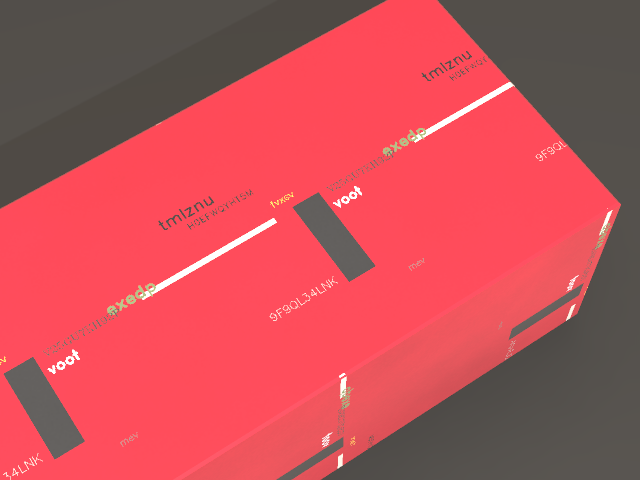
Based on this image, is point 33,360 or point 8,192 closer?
point 33,360

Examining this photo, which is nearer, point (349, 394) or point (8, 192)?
point (349, 394)

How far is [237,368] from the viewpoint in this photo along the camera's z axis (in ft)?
1.045

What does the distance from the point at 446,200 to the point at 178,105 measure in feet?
0.425

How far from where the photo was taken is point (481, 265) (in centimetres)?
33.2

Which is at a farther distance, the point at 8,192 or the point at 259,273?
the point at 8,192

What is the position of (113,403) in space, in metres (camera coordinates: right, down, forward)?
(-0.049, 0.039, 0.314)

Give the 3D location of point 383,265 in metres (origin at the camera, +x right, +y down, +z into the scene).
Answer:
(0.016, 0.006, 0.332)

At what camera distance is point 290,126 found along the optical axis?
352 mm

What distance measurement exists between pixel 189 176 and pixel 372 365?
70mm

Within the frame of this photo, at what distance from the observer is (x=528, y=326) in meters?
0.379

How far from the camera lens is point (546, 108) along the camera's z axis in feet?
1.432

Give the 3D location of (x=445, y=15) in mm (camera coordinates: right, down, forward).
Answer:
(35, -63, 370)

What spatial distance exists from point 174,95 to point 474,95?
12.3 cm

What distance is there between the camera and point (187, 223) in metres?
0.338

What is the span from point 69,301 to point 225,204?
0.154 feet

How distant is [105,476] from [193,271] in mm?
56

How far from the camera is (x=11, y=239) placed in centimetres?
33.5

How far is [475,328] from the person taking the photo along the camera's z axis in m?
0.350

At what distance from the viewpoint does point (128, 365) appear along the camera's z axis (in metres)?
0.319

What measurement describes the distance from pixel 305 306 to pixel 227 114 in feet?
0.200
